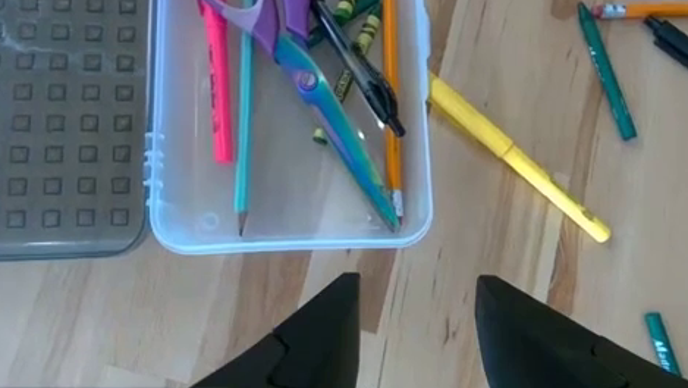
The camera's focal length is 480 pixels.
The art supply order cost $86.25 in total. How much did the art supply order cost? $86.25
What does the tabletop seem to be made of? It seems to be made of wood.
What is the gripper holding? The gripper isn't holding anything.
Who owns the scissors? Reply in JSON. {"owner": null, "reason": "can't tell from the photo"}
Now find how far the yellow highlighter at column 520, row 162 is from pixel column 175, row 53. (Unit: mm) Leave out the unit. 200
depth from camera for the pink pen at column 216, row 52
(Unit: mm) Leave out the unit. 265
